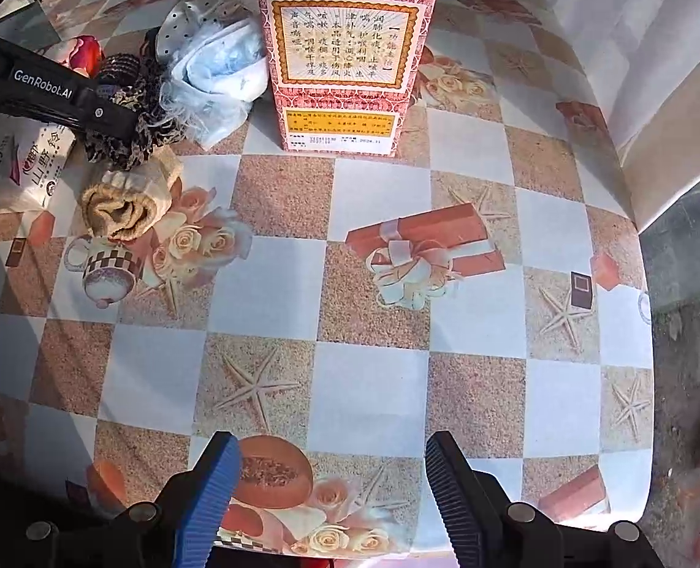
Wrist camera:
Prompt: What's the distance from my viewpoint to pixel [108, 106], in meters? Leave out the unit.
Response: 0.160

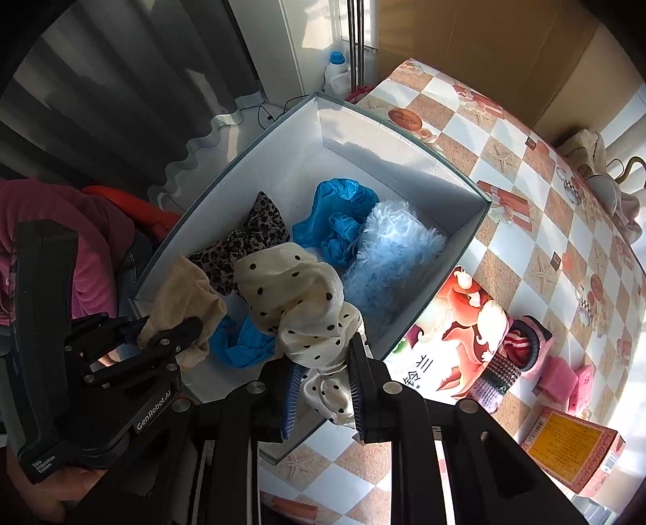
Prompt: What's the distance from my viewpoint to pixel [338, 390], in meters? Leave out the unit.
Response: 0.127

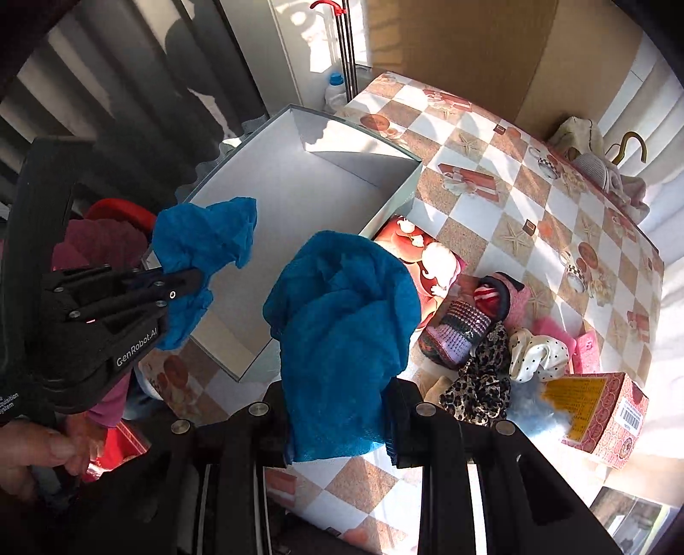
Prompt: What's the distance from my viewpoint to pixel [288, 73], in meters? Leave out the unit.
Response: 0.723

